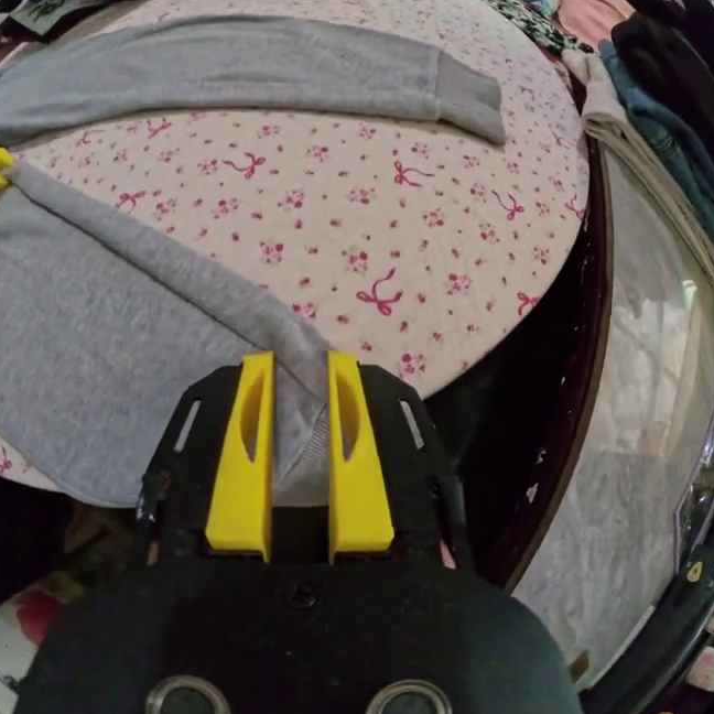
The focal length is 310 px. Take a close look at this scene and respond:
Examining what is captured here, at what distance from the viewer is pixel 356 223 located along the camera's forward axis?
21.6 cm

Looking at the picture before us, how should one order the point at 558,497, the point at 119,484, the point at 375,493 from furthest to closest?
the point at 558,497 > the point at 119,484 > the point at 375,493

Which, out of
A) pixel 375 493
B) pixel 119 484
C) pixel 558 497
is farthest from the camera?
pixel 558 497

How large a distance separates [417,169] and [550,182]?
15.9cm

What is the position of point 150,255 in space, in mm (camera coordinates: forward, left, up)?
(174, 140, 72)

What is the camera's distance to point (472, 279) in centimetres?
22.5

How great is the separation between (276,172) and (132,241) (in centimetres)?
12.4

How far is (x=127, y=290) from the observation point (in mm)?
175

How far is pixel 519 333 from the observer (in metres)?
0.249

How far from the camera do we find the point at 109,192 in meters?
0.187

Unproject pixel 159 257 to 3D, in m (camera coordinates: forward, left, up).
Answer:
(0.174, 0.133, 0.070)

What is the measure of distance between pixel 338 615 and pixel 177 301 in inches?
7.80

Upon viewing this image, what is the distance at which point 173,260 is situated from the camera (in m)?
0.175

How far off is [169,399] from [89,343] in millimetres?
80

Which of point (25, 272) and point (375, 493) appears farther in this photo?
point (25, 272)

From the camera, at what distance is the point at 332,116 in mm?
234

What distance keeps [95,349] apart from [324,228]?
189 mm

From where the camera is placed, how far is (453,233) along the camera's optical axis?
0.229 meters

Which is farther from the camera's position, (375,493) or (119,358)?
(119,358)

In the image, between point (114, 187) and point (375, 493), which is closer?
point (375, 493)

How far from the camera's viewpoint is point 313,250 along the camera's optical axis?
0.680 ft

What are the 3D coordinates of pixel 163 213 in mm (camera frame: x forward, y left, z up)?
(192, 146, 115)

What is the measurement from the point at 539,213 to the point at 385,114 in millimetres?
170
